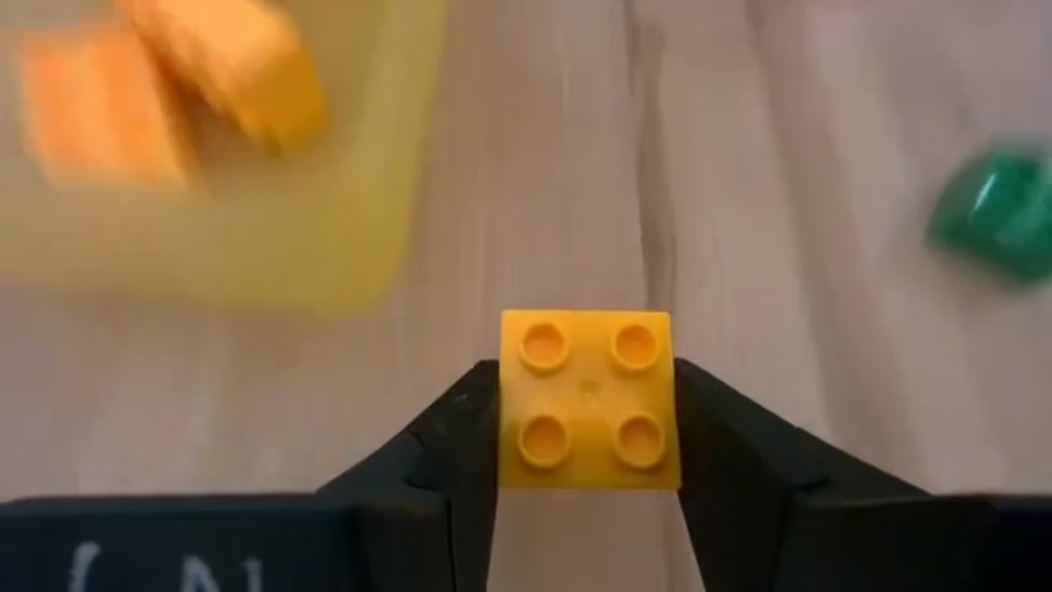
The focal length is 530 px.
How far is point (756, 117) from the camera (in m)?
0.187
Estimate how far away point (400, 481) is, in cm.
6.1
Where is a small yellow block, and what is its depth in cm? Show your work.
Position in the image: (587, 400)
Endpoints: (589, 487), (592, 311)
Span in pixels = sqrt((592 - 589)^2 + (487 - 311)^2) = 176 px
Physical span: about 3.1 cm
Distance from the camera = focal length * physical span / span in pixels = 530 * 3.1 / 176 = 9.3 cm
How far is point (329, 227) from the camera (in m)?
0.158
